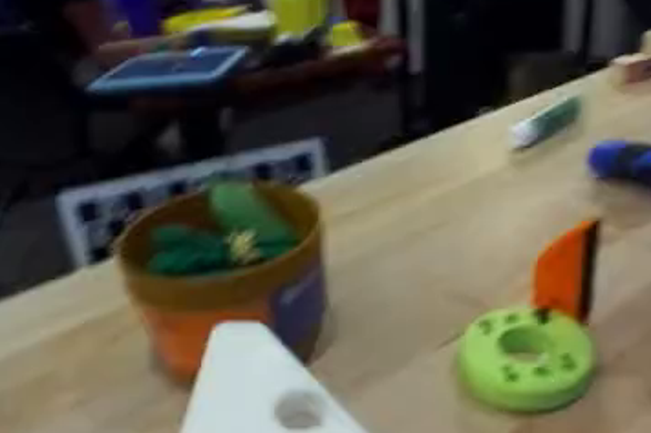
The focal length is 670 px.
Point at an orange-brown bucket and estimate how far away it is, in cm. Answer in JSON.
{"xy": [271, 291], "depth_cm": 42.1}
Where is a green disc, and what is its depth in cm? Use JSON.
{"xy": [527, 351], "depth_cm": 46.5}
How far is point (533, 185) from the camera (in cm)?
69.6
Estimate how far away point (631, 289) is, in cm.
52.4
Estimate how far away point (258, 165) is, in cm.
165.0
